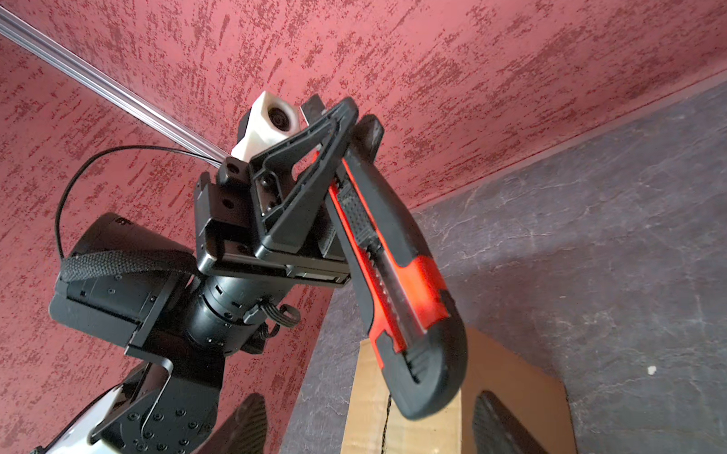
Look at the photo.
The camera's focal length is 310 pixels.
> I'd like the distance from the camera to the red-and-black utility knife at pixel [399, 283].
4.7 in.
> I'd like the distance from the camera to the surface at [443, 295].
4.4 in.
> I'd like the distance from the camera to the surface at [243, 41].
19.4 in.
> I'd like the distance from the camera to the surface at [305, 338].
32.6 in.
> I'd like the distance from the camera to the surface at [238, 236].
6.8 in.
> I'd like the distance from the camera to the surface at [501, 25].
14.4 in.
